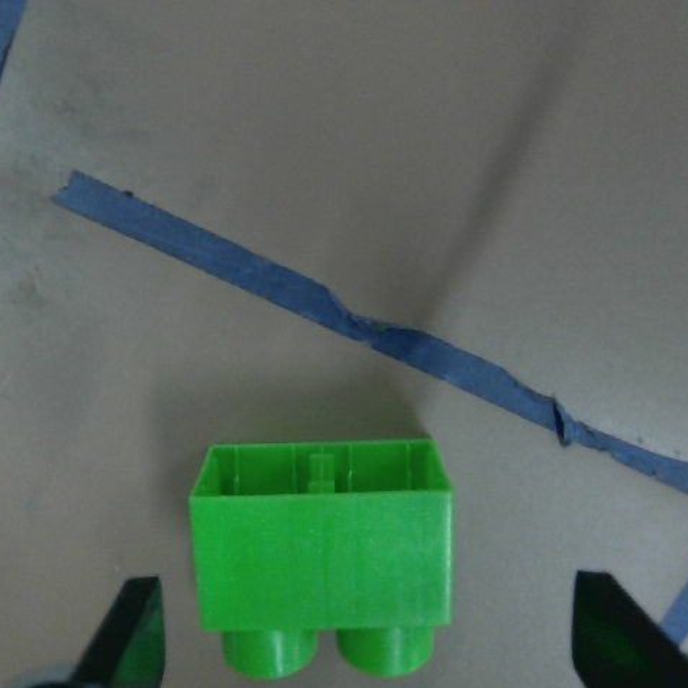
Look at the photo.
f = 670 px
How far is the green block from the end effector fingertips in mm? Reply in plain English. Around 15mm to the green block.
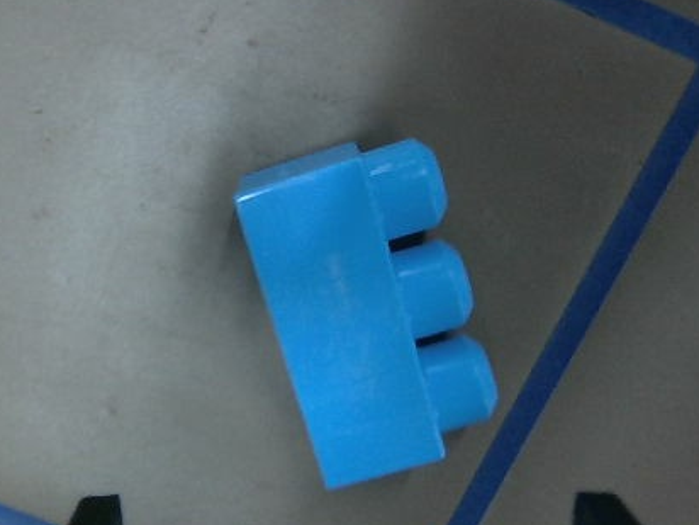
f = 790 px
How far is the blue block from the end effector fingertips in mm? Reply in plain English. Around 74mm to the blue block.
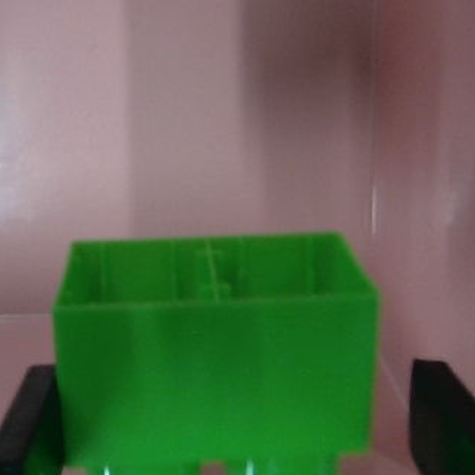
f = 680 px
How far is the green block from the end effector fingertips in mm? Reply in plain English. Around 28mm to the green block.
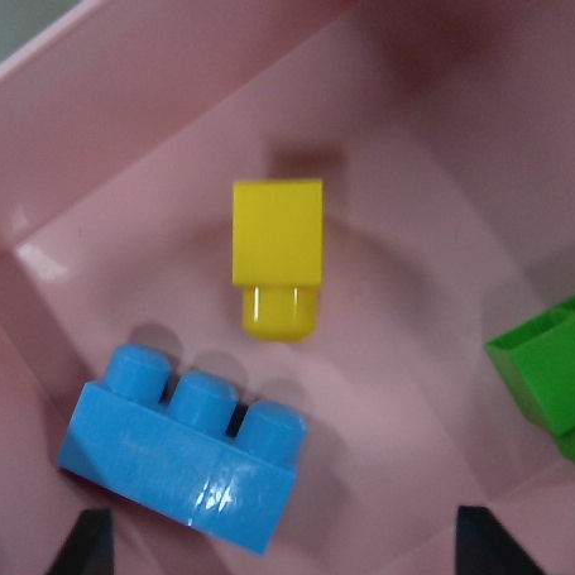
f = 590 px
How far is the blue block at (167, 455) from the end effector fingertips in mm? Reply in plain English. Around 94mm to the blue block at (167, 455).
